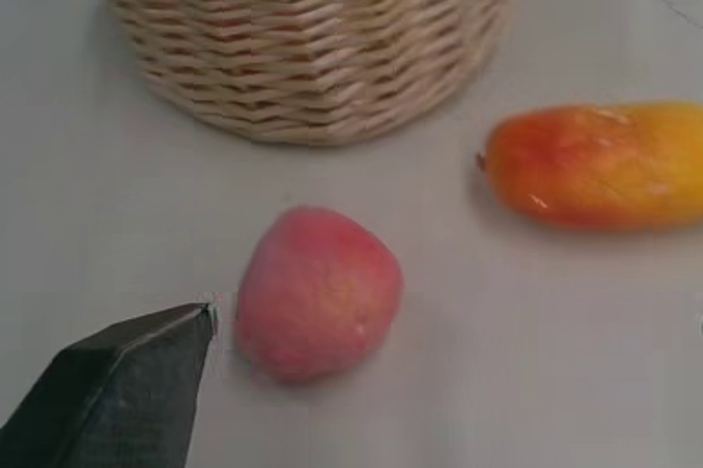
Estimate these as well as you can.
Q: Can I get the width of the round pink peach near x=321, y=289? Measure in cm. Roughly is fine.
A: Best guess: 5 centimeters.
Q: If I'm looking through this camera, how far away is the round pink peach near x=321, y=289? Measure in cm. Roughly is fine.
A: 24 centimeters, roughly.
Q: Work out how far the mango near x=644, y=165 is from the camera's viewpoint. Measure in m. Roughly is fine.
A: About 0.28 meters from the camera.
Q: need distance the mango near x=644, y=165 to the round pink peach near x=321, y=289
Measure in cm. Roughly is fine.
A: Roughly 13 centimeters in a straight line.
